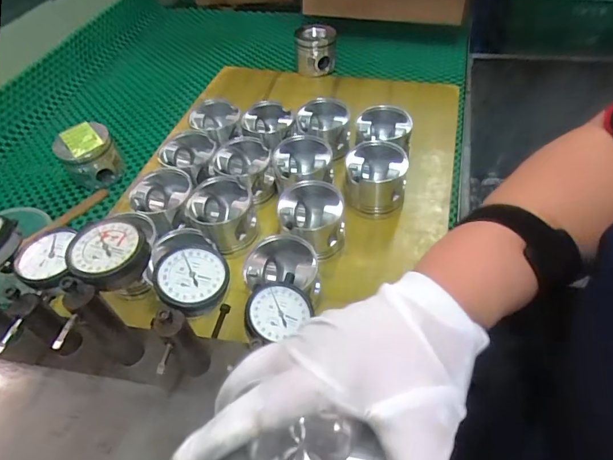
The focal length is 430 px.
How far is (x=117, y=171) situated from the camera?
2.511 ft

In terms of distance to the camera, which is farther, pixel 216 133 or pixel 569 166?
pixel 216 133

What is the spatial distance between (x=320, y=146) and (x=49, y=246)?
0.419 metres

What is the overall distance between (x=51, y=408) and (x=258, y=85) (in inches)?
33.55

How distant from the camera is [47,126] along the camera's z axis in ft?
3.064

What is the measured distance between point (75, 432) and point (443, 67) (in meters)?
1.279

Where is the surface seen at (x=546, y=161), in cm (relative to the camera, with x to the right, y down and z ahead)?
(17.1, -4.9, 30.1)

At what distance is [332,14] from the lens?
1.112 meters

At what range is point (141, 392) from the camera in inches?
13.08

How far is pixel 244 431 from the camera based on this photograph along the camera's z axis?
0.198m

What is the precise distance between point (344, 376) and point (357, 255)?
0.412m

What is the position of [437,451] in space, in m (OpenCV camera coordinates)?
(0.057, 0.097, 0.188)

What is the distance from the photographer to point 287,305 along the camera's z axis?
34.7 centimetres

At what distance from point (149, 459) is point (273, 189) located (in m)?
0.437

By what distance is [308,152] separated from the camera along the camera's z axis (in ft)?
2.240

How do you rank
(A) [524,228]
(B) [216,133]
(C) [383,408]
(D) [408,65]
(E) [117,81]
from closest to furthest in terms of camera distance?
(C) [383,408], (A) [524,228], (B) [216,133], (E) [117,81], (D) [408,65]

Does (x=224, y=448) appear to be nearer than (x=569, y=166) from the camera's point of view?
Yes

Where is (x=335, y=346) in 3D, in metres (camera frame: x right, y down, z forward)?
(0.014, 0.058, 0.214)

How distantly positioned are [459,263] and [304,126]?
51.8 centimetres

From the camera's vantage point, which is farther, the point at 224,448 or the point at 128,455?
the point at 128,455

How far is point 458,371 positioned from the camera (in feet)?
0.668

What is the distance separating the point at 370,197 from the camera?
0.608 metres

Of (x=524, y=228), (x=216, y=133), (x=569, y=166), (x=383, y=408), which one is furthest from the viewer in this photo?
(x=216, y=133)
